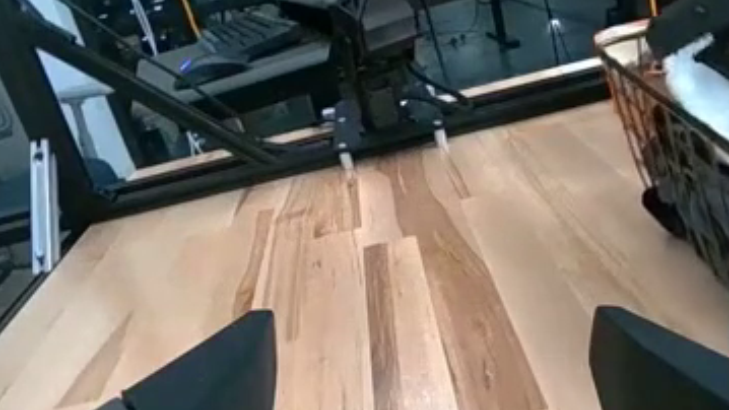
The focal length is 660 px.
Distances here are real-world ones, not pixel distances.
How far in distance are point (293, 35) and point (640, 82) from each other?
0.895m

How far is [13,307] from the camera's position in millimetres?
612

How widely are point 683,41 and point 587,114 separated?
1.372 feet

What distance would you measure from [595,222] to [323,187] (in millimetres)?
300

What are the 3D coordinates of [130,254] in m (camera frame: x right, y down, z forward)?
(-0.232, 0.050, 0.661)

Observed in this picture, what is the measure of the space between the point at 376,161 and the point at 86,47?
332mm

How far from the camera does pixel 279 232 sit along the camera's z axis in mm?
618

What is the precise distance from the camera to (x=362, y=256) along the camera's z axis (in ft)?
1.747

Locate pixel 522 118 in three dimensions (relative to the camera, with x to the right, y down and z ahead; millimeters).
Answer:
(180, -98, 747)

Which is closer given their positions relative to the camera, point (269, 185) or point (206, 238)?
point (206, 238)

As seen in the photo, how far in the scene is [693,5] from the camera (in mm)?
296

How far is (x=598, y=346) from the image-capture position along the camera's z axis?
0.102 meters

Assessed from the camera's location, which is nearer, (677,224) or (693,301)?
(693,301)

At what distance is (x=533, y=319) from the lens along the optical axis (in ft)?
1.311

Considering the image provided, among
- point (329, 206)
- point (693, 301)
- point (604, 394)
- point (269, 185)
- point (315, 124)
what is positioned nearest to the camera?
point (604, 394)

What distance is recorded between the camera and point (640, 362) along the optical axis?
87 mm

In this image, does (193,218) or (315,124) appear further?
(315,124)

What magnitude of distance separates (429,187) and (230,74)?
0.570 meters

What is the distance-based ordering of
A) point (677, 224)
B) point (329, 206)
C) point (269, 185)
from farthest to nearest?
point (269, 185), point (329, 206), point (677, 224)

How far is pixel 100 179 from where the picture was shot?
2.669 ft

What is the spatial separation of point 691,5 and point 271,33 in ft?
3.278

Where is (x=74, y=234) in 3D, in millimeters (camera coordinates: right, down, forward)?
(-333, 34, 763)

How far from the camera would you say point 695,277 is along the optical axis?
39.7 centimetres
